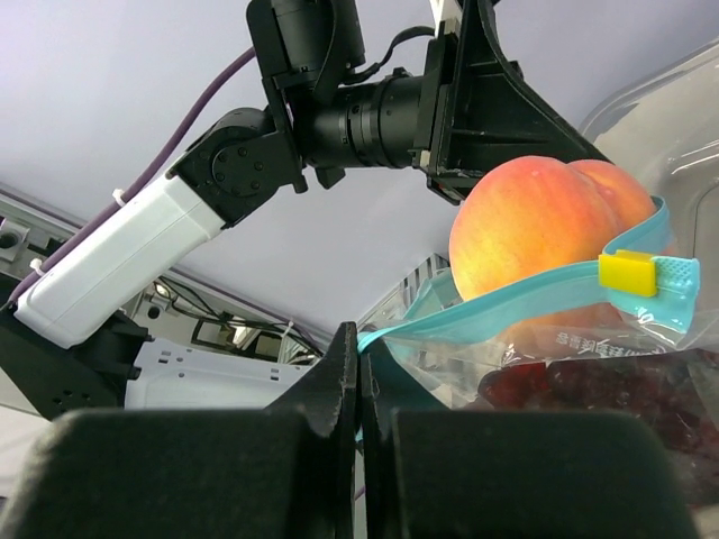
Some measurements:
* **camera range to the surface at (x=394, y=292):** 774 millimetres
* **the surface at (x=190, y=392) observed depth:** 395 millimetres
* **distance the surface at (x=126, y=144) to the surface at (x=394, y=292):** 470 millimetres
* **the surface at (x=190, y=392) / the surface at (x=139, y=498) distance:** 402 millimetres
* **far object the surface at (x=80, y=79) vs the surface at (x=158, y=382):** the surface at (x=80, y=79)
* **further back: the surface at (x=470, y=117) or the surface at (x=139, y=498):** the surface at (x=470, y=117)
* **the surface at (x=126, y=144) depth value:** 604 millimetres
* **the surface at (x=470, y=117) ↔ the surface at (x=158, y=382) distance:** 335 millimetres
